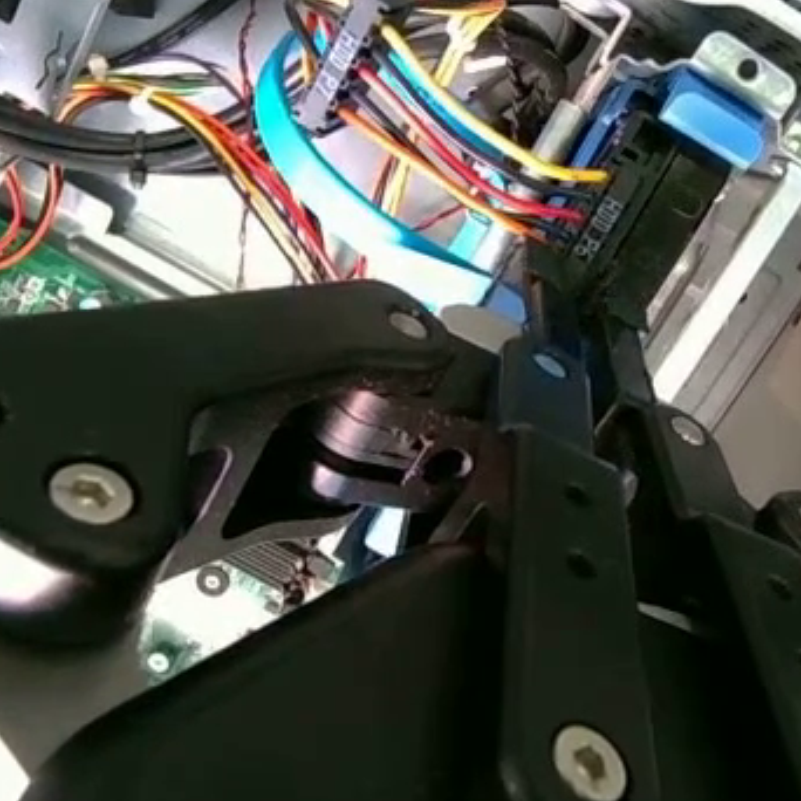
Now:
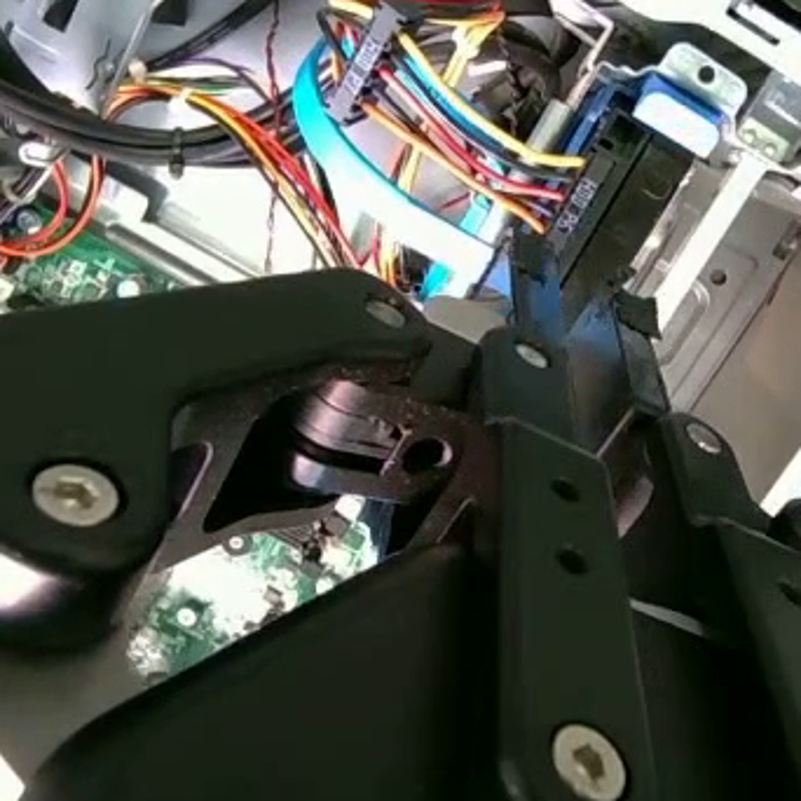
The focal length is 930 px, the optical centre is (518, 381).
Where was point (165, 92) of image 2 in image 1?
[125, 91]
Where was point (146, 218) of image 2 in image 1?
[111, 230]
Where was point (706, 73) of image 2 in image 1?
[747, 68]
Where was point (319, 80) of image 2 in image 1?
[287, 82]
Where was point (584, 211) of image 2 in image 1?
[607, 236]
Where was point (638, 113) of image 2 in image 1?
[665, 117]
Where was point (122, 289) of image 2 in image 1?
[84, 306]
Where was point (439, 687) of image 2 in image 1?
on the gripper
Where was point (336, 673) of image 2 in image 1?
on the gripper
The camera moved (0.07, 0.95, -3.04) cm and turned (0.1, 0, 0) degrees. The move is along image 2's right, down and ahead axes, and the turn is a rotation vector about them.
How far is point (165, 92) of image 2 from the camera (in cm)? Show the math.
In image 1: (125, 91)
Lens distortion: small
Corrected for the turn = (125, 91) rotated by (-0.1, 0, 0) degrees = (125, 93)
Shift in x = 125 - 165 = -40 px
Pixels from centre = 125 - 518 = -393 px
Depth = (focal length × move right - pixels from centre × move ahead) / shift = (930 × 0.07 - (-393) × (-3.04)) / (-40) = (65.1 - 1194.72) / (-40) = -1129.62 / (-40) = 28.2 cm
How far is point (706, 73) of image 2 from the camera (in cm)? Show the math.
In image 1: (747, 68)
Lens distortion: small
Corrected for the turn = (747, 68) rotated by (-0.1, 0, 0) degrees = (747, 70)
Shift in x = 747 - 706 = 41 px
Pixels from centre = 747 - 518 = 229 px
Depth = (focal length × move right - pixels from centre × move ahead) / shift = (930 × 0.07 - 229 × (-3.04)) / 41 = (65.1 - (-696.16)) / 41 = 761.26 / 41 = 18.6 cm
